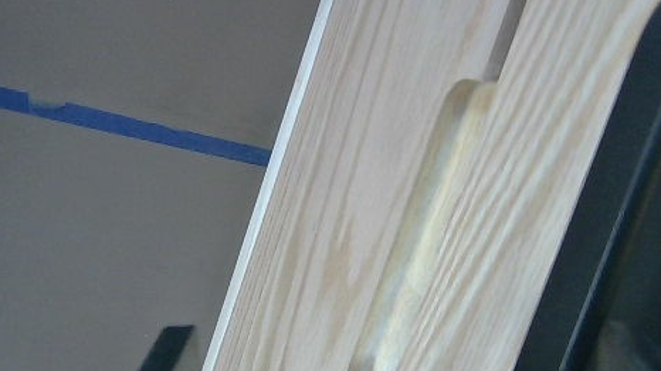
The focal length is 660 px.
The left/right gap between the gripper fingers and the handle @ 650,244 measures 49 millimeters right.
